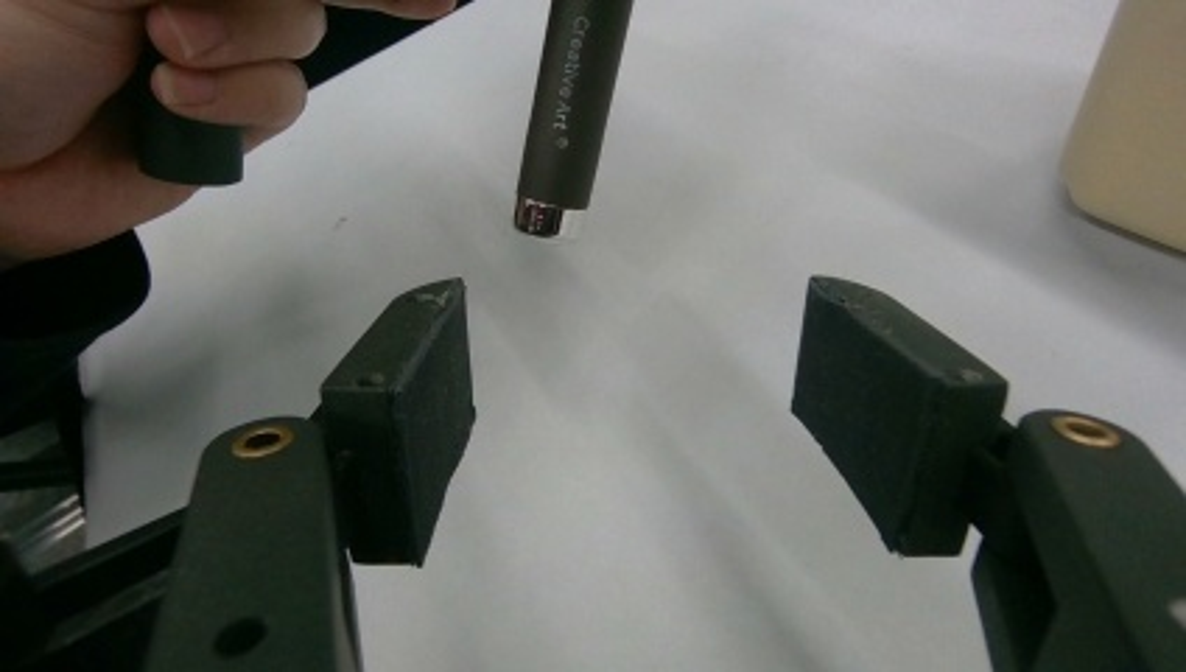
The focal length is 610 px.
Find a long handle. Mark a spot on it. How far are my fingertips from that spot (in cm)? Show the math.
Where the fingertips would meet: at (640, 371), depth ~ 11.2 cm
Long handle: at (569, 116), depth ~ 13.9 cm
Forward = object depth - fingertip depth = 13.9 - 11.2 = 2.7 cm
Right of the fingertips ~ -1.4 cm
Down from the fingertips ~ -5.7 cm
Distance = sqrt(forward**2 + right**2 + down**2) = sqrt(2.7**2 + (-1.4)**2 + (-5.7)**2) = 6.5 cm
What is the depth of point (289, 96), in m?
0.163
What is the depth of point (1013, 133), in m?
0.212
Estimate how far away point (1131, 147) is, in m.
0.154
